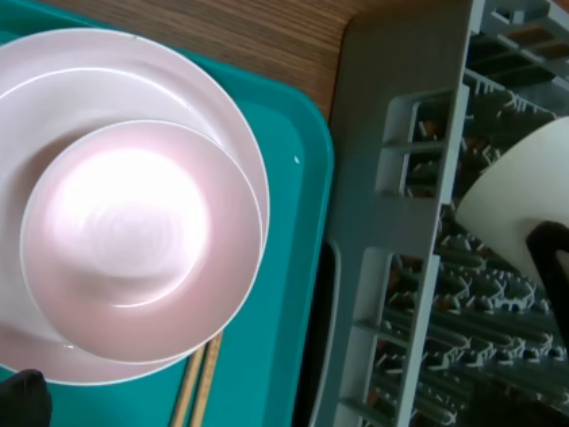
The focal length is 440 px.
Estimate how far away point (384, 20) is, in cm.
28.9
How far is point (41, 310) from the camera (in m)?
0.197
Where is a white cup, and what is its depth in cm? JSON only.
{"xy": [554, 180], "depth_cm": 22.7}
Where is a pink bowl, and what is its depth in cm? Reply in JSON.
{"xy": [141, 241], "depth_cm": 25.4}
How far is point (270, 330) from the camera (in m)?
0.316
